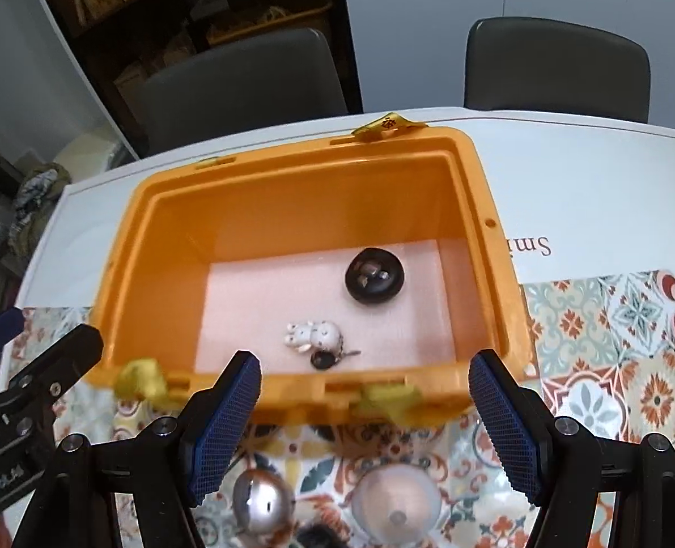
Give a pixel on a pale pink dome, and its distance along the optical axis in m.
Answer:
(397, 502), 0.223 m

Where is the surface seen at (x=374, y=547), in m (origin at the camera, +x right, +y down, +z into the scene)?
(0.026, 0.235, 0.232)

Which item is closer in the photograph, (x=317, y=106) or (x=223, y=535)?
(x=223, y=535)

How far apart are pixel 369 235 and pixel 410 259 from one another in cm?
4.8

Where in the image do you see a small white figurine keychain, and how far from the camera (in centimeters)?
(314, 335), 29.8 centimeters

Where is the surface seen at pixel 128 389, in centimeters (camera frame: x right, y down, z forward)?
(-13.4, 7.3, 18.6)

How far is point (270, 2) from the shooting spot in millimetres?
867

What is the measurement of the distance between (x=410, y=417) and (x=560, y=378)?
0.667 feet

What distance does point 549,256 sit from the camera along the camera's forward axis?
1.081ft

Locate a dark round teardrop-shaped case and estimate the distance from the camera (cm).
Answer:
[375,275], 31.3 cm

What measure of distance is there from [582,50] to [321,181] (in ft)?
1.62

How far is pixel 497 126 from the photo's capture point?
0.44 m

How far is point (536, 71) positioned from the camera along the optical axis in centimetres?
40.8

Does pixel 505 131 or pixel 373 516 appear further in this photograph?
pixel 505 131

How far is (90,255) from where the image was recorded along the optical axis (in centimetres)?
46.8

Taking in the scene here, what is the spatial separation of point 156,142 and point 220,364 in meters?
0.49

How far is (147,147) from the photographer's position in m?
1.13

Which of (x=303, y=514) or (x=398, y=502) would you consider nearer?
(x=398, y=502)

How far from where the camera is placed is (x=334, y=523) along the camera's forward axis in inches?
9.78

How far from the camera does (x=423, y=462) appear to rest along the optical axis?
0.861 ft
